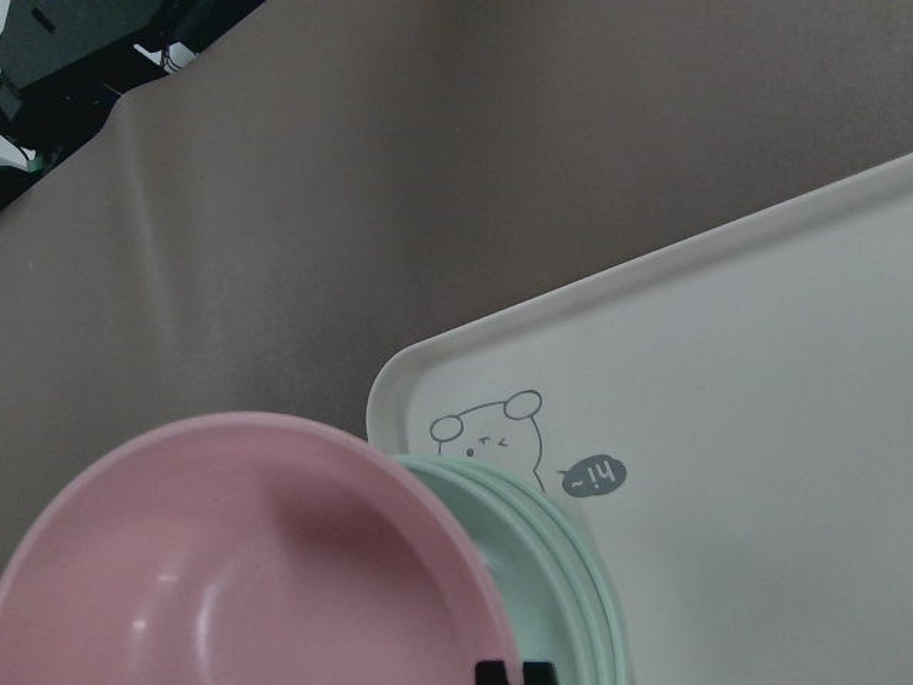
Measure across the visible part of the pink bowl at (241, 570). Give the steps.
Real size ≈ 12.1 cm
Edges: (17, 548), (475, 548)
Apparent size = 475 − 17 = 458 px
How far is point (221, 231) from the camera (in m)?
0.431
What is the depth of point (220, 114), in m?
0.453
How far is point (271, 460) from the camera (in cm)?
18.3
